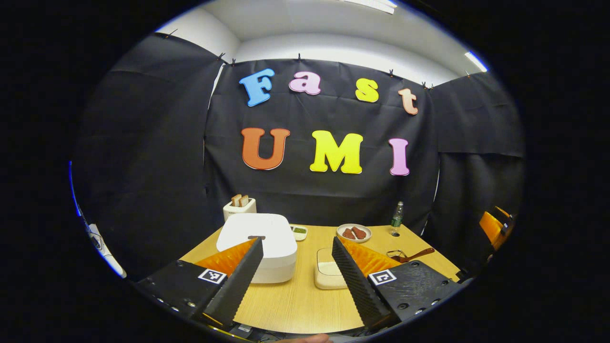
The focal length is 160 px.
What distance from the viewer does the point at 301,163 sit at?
3.122 ft

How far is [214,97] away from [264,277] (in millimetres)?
1243

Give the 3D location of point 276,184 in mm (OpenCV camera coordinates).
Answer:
(-180, 79, 941)

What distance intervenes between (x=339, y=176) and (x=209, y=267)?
3.103 ft

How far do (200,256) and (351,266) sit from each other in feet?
2.112

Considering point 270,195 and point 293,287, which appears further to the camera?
point 270,195

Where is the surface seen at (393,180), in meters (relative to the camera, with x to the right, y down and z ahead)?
(0.640, 0.059, 0.957)

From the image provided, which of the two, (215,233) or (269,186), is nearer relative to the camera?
(215,233)

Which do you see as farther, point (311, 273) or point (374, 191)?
point (374, 191)

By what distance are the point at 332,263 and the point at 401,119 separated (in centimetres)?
115.5

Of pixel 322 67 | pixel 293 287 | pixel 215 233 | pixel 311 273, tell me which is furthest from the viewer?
pixel 322 67

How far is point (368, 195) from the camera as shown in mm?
965

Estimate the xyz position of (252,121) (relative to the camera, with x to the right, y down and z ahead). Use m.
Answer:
(-0.347, -0.390, 0.909)

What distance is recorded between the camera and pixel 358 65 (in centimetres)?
89.4

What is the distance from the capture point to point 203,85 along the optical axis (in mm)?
706

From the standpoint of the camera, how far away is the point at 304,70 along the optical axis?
903 mm

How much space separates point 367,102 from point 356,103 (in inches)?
3.46

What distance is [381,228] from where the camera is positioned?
82.0 cm

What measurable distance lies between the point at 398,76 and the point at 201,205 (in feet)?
6.483

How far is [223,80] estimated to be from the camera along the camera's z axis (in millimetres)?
843

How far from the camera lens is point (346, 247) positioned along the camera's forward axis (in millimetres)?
117

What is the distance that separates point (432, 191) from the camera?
2.997 feet

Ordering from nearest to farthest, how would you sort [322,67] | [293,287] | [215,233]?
1. [293,287]
2. [215,233]
3. [322,67]
